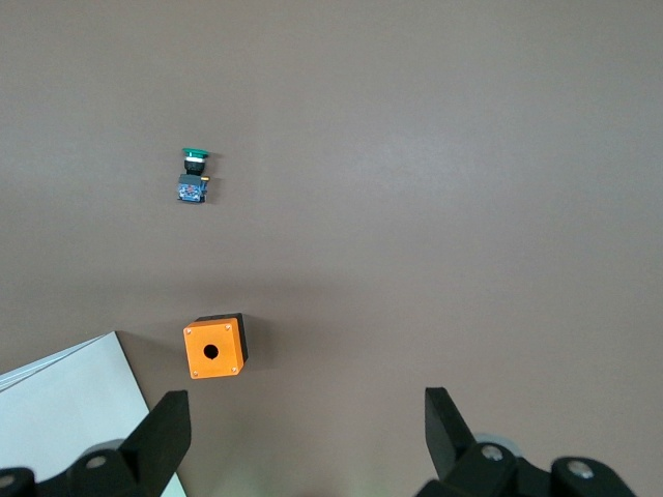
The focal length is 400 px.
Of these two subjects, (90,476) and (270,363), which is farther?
(270,363)

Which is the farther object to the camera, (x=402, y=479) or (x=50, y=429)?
(x=402, y=479)

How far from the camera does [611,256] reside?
0.617m

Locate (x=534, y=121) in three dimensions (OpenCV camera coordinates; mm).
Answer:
(301, -193, 598)

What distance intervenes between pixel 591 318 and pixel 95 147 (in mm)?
821

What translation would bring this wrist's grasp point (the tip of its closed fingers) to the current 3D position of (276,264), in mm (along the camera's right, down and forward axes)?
(-80, -37, 468)

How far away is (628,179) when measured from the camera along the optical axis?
603mm

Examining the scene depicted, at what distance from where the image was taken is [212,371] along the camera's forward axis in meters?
0.587

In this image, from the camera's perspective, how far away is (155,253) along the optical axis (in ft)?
2.082

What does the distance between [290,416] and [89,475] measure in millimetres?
602

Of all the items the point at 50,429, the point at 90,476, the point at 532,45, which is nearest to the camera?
the point at 90,476

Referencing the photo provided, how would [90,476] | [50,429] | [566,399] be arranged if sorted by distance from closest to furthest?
[90,476]
[50,429]
[566,399]

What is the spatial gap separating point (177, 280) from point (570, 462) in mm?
621

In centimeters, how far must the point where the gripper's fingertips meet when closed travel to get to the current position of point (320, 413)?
53.6

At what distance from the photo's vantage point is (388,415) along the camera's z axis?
25.79 inches

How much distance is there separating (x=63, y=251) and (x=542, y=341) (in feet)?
2.553

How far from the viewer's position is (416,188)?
614 mm

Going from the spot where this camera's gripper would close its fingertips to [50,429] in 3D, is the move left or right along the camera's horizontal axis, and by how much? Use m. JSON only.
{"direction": "left", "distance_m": 0.317}

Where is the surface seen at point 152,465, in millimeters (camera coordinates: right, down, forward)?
(-55, 65, 120)

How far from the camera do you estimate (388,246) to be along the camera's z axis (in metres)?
0.625

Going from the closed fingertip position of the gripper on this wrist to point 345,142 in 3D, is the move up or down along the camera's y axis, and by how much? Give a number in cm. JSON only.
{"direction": "up", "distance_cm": 22.3}

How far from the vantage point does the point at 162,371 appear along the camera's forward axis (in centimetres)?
65.4

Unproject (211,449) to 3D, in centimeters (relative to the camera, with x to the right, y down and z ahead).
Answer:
(-20.5, 33.6, 66.9)

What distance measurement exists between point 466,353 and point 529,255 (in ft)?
0.603

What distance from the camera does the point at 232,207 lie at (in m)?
0.624

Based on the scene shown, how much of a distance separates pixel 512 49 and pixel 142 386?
2.573 feet
